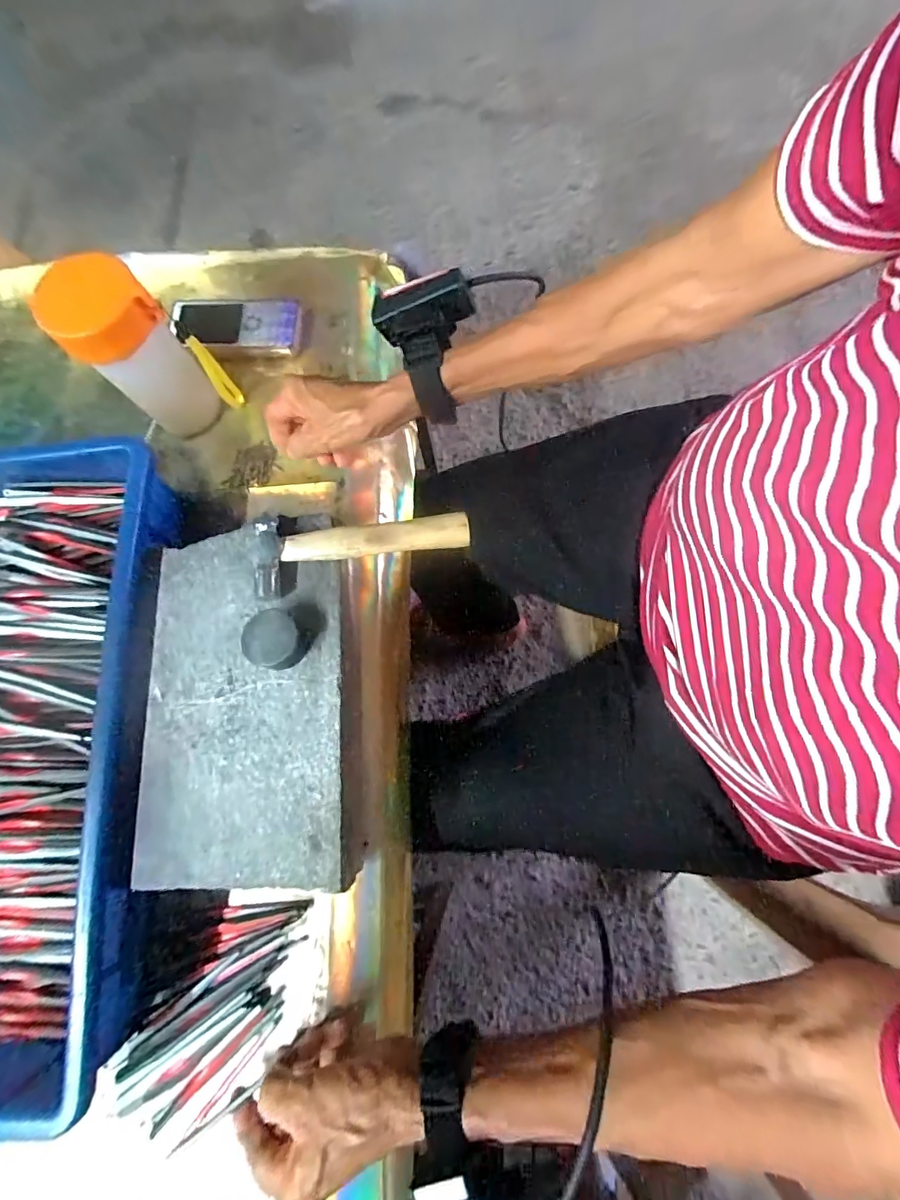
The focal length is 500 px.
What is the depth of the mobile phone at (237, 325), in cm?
46.2
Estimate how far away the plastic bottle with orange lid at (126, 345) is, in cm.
39.0
